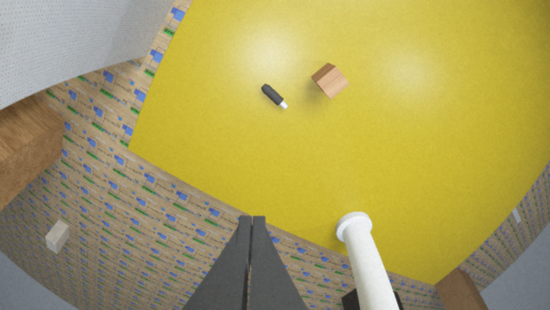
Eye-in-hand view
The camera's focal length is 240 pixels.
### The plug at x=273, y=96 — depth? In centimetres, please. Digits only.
38.8

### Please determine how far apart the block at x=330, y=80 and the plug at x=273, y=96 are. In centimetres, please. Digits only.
9.8

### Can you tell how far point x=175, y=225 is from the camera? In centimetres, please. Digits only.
141.1

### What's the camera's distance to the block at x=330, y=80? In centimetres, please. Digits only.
34.0

